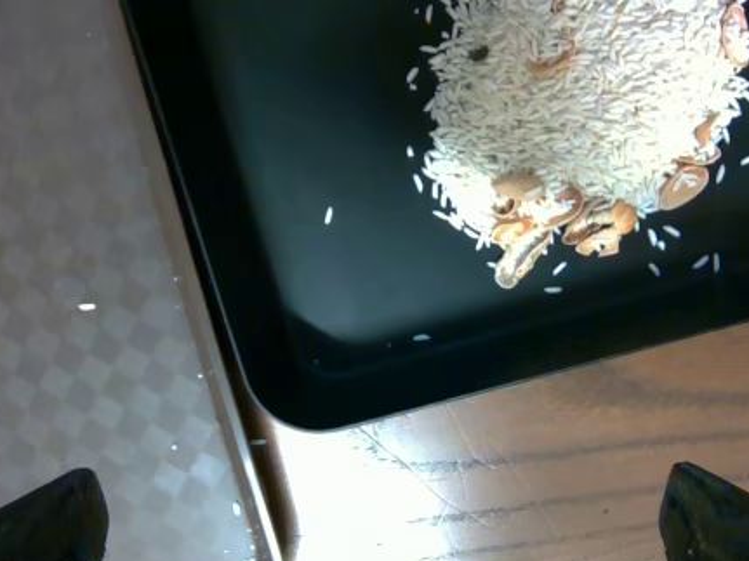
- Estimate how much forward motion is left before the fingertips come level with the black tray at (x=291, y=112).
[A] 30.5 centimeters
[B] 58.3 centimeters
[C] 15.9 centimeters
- C
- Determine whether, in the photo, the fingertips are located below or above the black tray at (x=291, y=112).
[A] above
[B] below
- B
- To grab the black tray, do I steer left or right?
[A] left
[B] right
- A
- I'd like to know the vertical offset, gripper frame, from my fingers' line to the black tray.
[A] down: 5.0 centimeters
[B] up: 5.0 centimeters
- B
